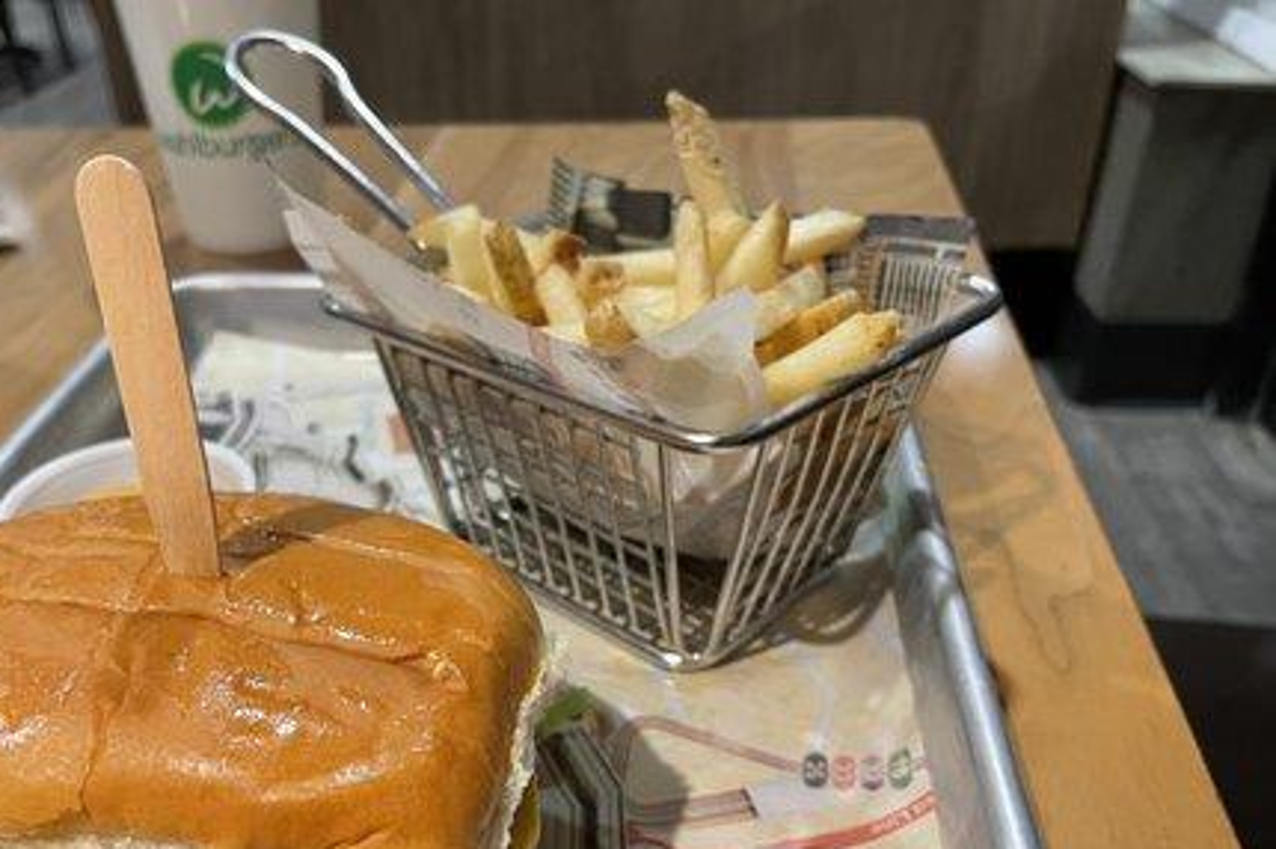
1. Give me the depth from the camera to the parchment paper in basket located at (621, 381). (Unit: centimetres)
That's 33.9 centimeters.
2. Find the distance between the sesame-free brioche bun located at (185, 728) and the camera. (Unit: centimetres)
Maybe 28.7 centimeters.
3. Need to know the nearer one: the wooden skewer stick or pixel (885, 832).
That's the wooden skewer stick.
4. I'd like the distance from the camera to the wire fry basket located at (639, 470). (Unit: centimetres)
Estimated at 36.6 centimeters.
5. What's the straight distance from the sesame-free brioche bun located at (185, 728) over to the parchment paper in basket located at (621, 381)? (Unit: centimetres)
10.4 centimeters or so.
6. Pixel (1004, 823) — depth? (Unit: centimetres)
It's about 31.6 centimeters away.
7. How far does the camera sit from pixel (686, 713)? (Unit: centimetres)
Maybe 38.5 centimeters.
